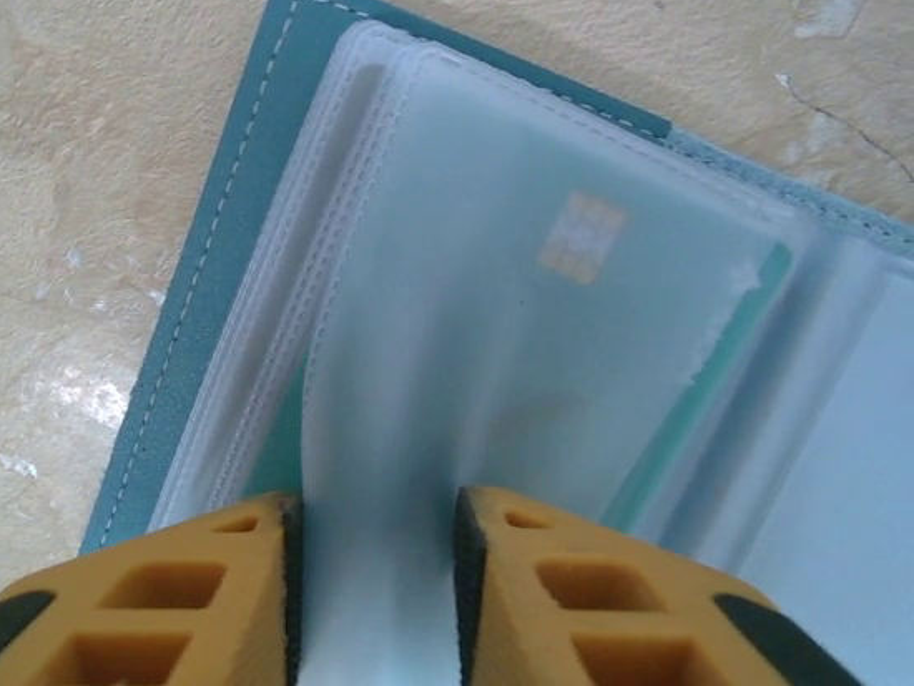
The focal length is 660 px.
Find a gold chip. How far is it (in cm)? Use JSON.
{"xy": [584, 235], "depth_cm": 8.5}
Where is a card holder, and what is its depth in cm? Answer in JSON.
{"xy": [208, 269], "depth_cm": 9.7}
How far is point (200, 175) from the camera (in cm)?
10.2
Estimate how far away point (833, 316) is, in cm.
8.8
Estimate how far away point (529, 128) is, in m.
0.083
